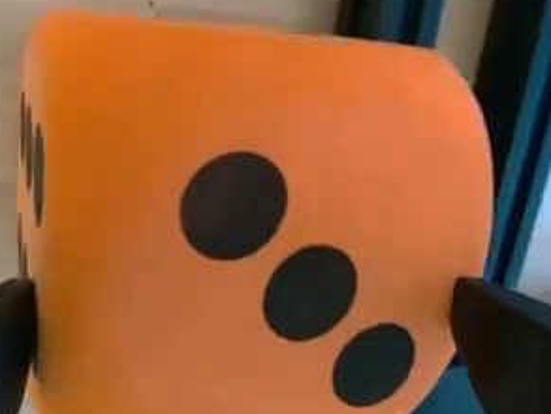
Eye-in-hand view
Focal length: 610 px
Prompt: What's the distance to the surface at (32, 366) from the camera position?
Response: It's about 0.103 meters away.

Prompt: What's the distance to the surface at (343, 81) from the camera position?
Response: It's about 0.098 meters away.

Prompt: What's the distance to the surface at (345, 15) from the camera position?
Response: It's about 0.175 meters away.

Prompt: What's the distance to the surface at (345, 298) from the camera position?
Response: It's about 0.105 meters away.

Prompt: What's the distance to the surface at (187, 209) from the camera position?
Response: It's about 0.092 meters away.

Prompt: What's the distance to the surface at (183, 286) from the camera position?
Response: It's about 0.095 meters away.

